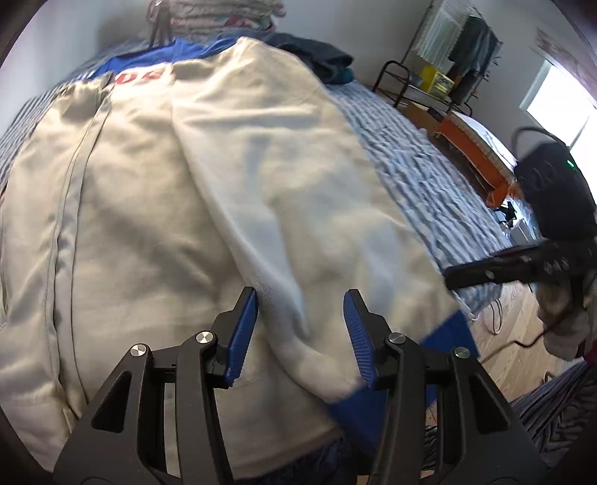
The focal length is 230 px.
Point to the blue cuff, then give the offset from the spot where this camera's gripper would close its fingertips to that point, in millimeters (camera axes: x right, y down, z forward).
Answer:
[451, 332], offset (123, 41, 12)

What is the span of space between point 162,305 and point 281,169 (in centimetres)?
14.0

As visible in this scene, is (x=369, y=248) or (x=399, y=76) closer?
(x=369, y=248)

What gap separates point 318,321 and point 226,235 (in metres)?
0.075

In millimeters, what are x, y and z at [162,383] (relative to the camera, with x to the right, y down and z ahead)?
(-52, 55, 62)

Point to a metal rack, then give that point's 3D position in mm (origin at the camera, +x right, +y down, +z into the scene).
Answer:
(408, 80), at (923, -1335, 1438)

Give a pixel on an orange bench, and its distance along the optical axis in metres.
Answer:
(474, 153), 1.241 metres

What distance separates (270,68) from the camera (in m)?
0.265

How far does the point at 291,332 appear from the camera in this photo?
0.391 feet

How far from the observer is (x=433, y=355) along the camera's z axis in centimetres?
6.5

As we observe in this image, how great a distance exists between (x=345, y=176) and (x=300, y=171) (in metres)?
0.046

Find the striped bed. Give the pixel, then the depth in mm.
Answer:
[418,168], 294 mm

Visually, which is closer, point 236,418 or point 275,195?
point 236,418

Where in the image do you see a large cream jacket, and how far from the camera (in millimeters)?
(156, 209), 138 millimeters

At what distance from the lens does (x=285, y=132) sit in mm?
221

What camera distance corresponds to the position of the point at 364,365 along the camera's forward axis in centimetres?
7.3

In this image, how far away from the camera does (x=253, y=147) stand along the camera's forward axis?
0.192 m

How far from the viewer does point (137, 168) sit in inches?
5.92

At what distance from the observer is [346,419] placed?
9.8cm

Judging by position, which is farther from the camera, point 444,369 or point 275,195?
point 275,195

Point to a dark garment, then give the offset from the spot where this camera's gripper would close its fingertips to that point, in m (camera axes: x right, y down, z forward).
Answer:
(321,56), offset (0.046, -0.418, 0.240)

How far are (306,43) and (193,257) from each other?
0.525 m

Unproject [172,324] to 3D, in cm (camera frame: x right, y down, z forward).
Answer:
(-7.0, 4.8, 10.6)
